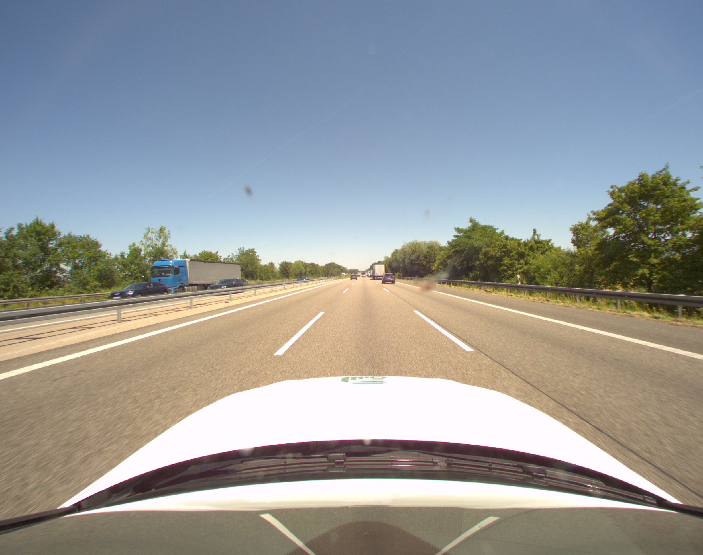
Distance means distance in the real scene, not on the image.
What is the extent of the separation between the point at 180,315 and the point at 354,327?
7.15 metres

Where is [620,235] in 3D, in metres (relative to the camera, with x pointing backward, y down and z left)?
(-14.30, -2.25, -14.41)

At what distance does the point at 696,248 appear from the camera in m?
11.1

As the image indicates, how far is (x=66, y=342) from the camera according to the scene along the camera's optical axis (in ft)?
21.9

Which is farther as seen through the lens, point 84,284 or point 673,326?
point 84,284

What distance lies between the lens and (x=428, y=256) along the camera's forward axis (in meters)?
56.2

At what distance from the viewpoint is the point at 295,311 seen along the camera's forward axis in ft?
38.2

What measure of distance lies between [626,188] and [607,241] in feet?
10.7

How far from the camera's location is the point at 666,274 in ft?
39.1

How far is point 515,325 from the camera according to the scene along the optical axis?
7711 mm

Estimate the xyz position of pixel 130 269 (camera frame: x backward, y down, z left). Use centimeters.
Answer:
(-3784, -103, 2942)

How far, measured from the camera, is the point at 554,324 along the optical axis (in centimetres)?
768

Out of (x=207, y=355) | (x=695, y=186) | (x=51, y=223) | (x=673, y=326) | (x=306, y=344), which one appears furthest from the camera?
(x=51, y=223)

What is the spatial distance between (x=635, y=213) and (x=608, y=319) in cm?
882

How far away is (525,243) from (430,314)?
21.6 metres

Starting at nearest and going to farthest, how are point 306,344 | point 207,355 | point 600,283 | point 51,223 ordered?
point 207,355 < point 306,344 < point 600,283 < point 51,223

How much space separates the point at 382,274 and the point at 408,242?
1168 cm

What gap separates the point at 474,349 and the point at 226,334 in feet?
19.8

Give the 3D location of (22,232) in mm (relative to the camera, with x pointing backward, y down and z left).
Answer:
(-28948, -4514, 33177)

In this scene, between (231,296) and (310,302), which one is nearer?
(310,302)

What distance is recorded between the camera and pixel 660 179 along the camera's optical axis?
42.2 ft

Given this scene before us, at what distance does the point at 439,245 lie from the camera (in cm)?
6915

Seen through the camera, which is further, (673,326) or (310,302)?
(310,302)
